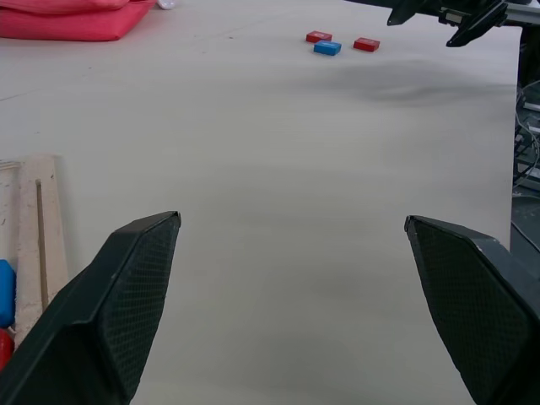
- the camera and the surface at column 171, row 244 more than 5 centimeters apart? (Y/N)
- Y
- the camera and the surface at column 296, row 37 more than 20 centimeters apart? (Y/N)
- Y
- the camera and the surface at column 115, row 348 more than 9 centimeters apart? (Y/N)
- N
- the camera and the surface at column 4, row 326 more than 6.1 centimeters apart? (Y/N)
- Y
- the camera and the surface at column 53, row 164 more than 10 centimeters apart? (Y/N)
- Y
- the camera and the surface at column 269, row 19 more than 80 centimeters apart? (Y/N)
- N
